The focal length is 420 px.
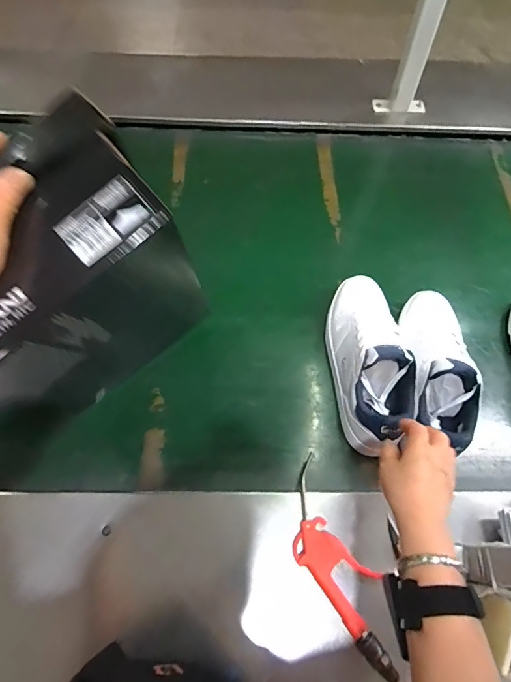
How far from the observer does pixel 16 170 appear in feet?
1.00

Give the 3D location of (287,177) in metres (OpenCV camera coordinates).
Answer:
(0.065, -0.329, 0.842)

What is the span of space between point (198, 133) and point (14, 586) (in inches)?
33.56

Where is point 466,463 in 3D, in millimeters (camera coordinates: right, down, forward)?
(314, 182, 610)

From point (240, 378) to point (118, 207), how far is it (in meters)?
0.39

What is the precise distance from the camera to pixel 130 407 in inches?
24.72

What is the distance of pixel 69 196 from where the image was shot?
0.35 metres

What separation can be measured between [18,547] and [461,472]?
1.994 ft

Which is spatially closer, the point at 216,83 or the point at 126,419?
the point at 126,419

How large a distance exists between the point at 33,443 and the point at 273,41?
244.3 cm

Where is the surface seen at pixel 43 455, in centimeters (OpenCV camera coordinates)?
(-30.5, 16.5, 60.6)

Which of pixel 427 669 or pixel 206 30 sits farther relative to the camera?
pixel 206 30

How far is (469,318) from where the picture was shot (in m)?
0.70

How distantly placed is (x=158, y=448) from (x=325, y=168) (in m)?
0.64

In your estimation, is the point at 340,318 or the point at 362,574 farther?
the point at 340,318

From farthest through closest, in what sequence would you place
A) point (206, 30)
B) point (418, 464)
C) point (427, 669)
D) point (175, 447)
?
1. point (206, 30)
2. point (175, 447)
3. point (418, 464)
4. point (427, 669)

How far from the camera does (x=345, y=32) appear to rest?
2.34 meters

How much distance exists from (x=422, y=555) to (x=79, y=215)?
396mm

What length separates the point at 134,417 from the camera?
621 millimetres

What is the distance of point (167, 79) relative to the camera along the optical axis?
3.136 feet

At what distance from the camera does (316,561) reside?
0.51 metres

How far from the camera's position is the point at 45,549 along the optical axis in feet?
1.70

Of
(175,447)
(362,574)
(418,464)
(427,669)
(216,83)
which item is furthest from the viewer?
(216,83)
